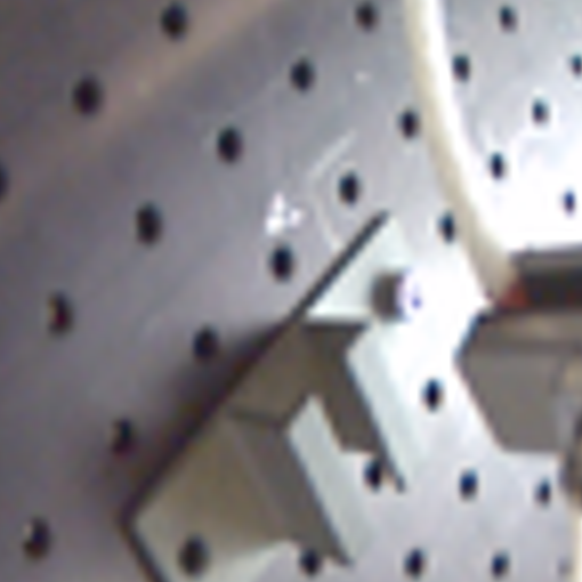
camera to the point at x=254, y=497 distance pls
Maybe 19.0 centimetres.
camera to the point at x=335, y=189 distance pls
Maybe 20.8 centimetres.
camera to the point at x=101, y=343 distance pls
Maybe 17.4 centimetres.
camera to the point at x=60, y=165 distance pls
Maybe 16.9 centimetres.
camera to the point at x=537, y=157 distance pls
Maybe 25.0 centimetres.
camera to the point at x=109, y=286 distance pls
Maybe 17.5 centimetres.
